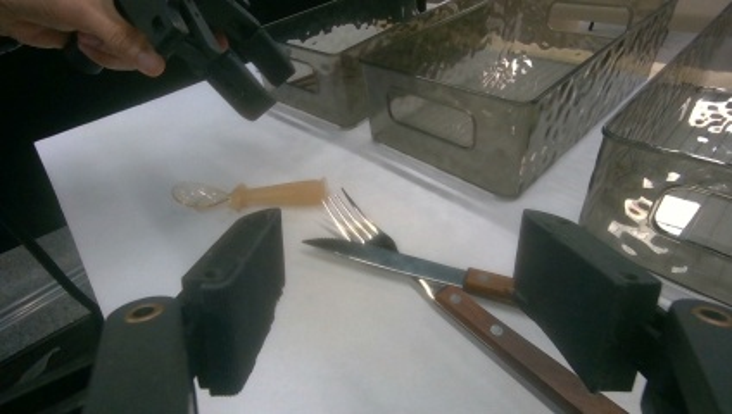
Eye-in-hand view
Query: Is pixel column 182, row 332 in front of the knife @ column 389, row 261, as seen from the camera?
Result: yes
Query: What's the distance to the spoon @ column 277, row 192 from the camera position, in centimeters? No need to be exact. Tell me briefly.
Result: 29 cm, roughly.
Query: Am I right that pixel column 334, row 259 is closer to the camera than pixel column 668, row 126, or not?
Result: yes
Query: Need to know the nearer one: pixel column 318, row 144 or pixel column 225, row 21. Tell me briefly.
Result: Closer: pixel column 225, row 21
Query: Checking: how far is pixel column 392, row 194 from my camera right now, in centimeters? No need to be exact. Tell me briefly.
Result: About 29 cm.
Query: Range to pixel column 494, row 112, in centimeters? No need to be exact. Tell me briefly.
Result: About 23 cm.
Query: How far from the spoon @ column 277, row 192 is the knife @ column 389, row 261, in centimeters? No need to be exact. Answer in a sentence.
Result: They're about 11 cm apart.
